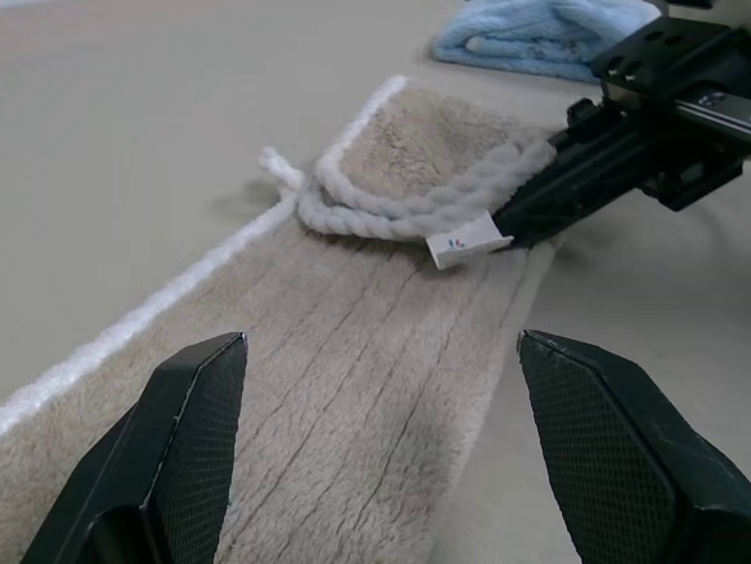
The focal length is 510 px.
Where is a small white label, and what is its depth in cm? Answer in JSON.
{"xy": [479, 237], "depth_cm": 18.3}
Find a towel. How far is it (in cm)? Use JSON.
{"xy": [548, 34], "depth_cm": 40.6}
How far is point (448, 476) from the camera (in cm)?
13.4
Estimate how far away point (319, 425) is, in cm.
14.1
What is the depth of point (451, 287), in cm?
19.2
